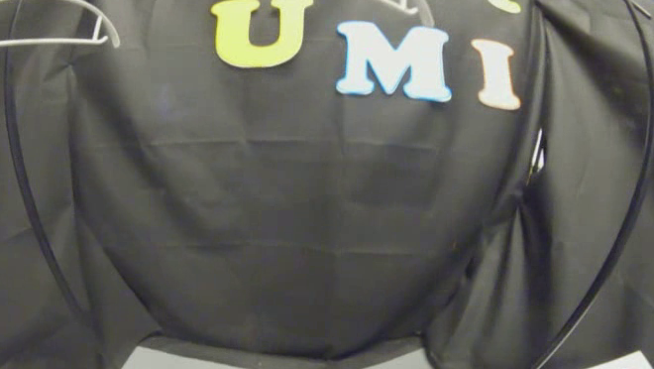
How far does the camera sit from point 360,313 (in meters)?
1.16

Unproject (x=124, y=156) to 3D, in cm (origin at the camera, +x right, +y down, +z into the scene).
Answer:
(-69.1, -14.2, 93.6)

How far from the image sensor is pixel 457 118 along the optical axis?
1.06m

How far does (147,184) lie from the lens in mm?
967

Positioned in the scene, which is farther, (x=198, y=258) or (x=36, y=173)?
(x=198, y=258)

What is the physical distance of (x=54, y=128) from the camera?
2.538 ft

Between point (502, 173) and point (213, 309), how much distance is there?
1319 millimetres

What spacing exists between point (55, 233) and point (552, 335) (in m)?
1.80

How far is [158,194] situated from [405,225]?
889 mm

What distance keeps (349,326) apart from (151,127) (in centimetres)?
114.3

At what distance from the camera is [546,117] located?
1.05 m

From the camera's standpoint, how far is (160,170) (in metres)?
0.96

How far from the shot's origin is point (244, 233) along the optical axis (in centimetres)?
104.2

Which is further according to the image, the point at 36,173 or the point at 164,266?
the point at 164,266

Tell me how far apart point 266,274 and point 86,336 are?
0.74 m

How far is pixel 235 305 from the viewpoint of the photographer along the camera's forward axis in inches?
42.79

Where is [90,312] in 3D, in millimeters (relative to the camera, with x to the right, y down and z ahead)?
(-852, 489, 813)

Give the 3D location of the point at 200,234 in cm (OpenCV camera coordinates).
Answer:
(-43.9, 18.9, 102.2)

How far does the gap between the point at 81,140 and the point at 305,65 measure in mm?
829

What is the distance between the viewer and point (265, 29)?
955mm
